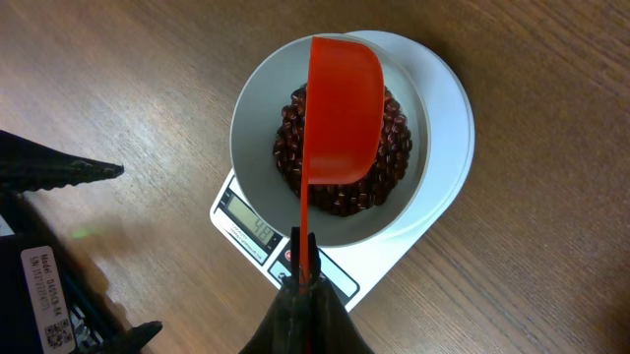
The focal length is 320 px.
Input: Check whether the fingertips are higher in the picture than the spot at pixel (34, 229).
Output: No.
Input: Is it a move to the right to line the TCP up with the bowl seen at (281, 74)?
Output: No
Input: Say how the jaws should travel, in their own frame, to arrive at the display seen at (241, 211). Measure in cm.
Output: Move 6.4 centimetres to the left, 7.7 centimetres down and 17.5 centimetres forward.
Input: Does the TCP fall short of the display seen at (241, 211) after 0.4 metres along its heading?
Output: No
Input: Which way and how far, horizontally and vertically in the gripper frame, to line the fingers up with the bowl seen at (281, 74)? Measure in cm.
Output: The in-plane displacement from the gripper axis to the bowl seen at (281, 74) amounts to 2.1 centimetres to the left and 4.6 centimetres up.
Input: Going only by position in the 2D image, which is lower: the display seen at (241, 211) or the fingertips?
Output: The fingertips are lower in the 2D image.
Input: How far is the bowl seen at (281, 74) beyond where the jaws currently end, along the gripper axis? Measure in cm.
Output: That'd be 13.9 centimetres.
